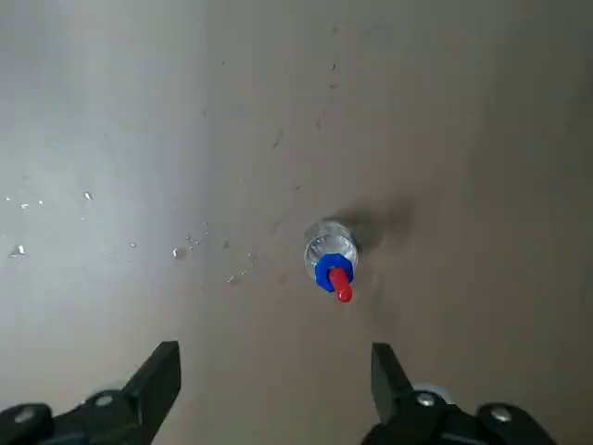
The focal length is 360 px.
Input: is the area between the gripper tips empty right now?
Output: yes, nothing's gripped
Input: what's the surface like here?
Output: It's a smooth, slightly shiny greyish-beige surface with some droplets on it.
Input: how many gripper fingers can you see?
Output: two
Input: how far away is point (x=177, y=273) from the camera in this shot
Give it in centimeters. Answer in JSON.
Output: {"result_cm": 44.1}
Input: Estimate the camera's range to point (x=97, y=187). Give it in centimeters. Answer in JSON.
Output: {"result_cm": 41.3}
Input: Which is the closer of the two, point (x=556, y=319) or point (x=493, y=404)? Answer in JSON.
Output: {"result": "point (x=493, y=404)"}
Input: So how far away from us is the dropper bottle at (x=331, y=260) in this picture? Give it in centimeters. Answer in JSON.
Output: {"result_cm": 32.7}
